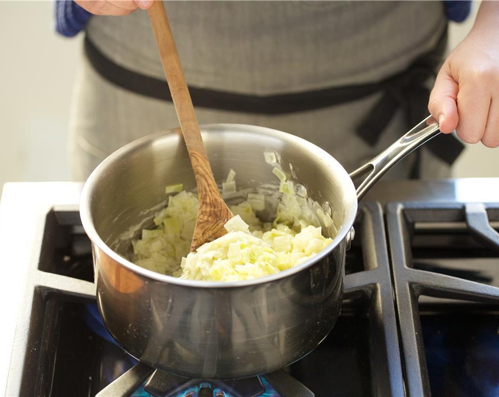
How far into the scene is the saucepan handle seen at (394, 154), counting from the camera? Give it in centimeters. about 71.9 cm
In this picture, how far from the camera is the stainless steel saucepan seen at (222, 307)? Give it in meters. about 0.613 m
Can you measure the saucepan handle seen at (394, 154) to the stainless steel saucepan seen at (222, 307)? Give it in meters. about 0.194 m
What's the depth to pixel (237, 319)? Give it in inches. about 24.4 in
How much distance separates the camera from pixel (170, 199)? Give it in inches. about 31.0 in
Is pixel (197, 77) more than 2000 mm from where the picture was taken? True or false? false
